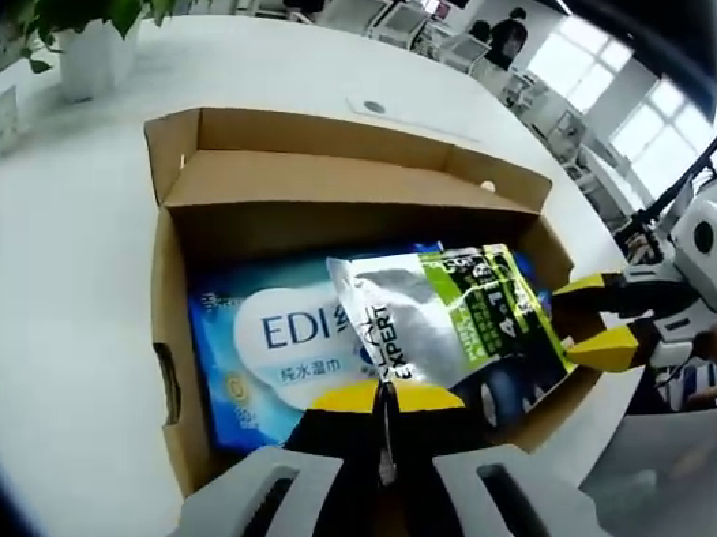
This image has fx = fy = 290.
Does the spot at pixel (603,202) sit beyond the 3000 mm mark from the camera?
No
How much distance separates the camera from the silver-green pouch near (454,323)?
147 mm
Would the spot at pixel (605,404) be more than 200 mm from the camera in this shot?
Yes
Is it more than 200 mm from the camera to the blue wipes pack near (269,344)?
No
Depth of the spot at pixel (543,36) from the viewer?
3208 mm
